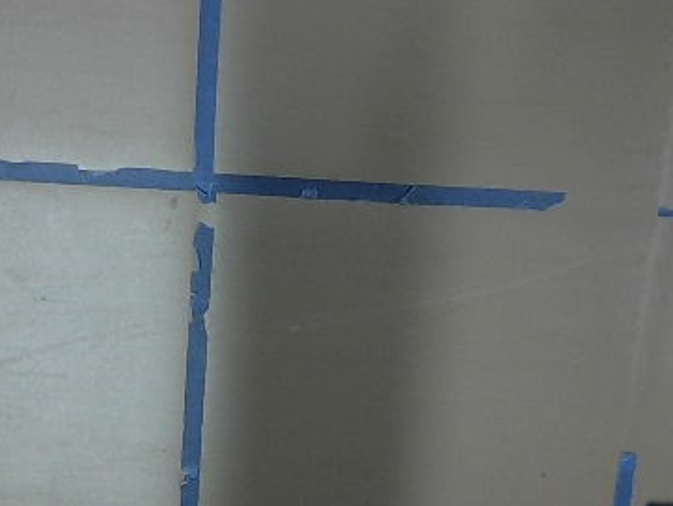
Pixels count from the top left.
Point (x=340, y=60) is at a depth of 427 mm.
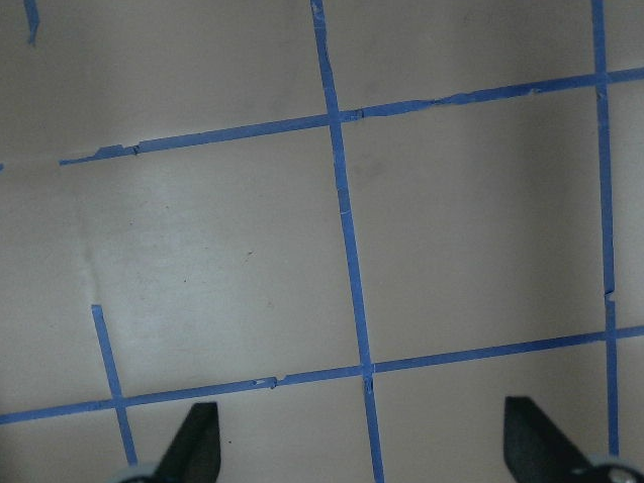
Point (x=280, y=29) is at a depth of 407 mm.
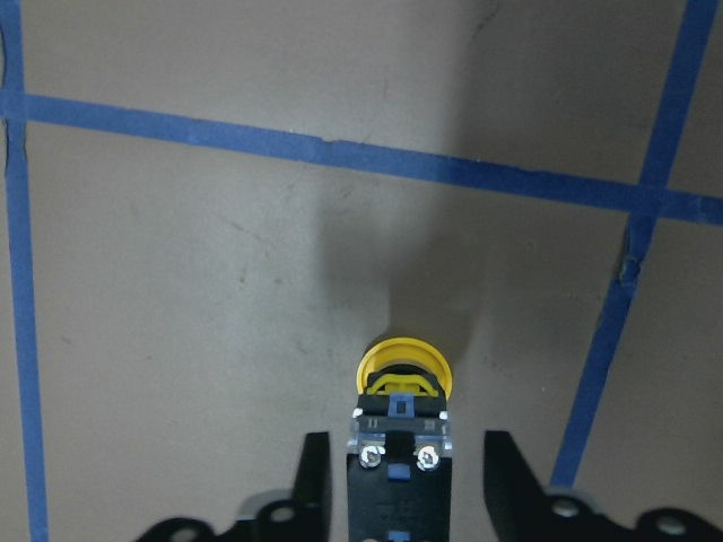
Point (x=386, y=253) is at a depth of 205 mm.
